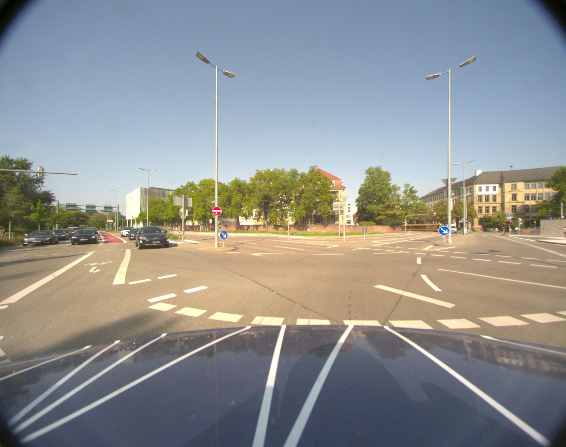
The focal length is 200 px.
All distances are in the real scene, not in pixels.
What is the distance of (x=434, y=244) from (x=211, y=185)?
67767 mm

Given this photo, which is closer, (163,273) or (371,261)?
(163,273)

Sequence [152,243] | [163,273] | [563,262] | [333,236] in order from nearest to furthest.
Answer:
[163,273], [563,262], [152,243], [333,236]

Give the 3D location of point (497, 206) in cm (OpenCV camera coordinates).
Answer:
(8434, -764, 7853)

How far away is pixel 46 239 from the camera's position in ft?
61.2

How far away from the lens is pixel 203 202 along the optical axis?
7450 centimetres

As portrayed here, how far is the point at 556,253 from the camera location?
10.3 meters

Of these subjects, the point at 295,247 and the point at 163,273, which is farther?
the point at 295,247

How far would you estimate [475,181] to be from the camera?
79.5 m

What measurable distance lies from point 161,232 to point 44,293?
1072 cm

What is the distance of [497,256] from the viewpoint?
9.32 meters

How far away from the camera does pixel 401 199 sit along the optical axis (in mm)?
62505

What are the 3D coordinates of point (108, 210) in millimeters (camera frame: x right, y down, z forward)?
(-46499, -4104, 52617)

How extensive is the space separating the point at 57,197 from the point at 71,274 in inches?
2772

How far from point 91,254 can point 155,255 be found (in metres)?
4.92

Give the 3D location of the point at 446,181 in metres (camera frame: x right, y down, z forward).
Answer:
(11.51, -3.13, 14.10)

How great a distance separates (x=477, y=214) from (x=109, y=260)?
104073mm

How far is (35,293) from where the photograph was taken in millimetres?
5297

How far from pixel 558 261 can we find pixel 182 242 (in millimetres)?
24496

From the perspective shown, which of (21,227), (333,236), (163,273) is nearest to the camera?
(163,273)

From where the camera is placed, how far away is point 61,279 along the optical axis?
22.4 feet

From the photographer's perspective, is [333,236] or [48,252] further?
[333,236]

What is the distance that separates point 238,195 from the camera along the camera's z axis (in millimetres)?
59395
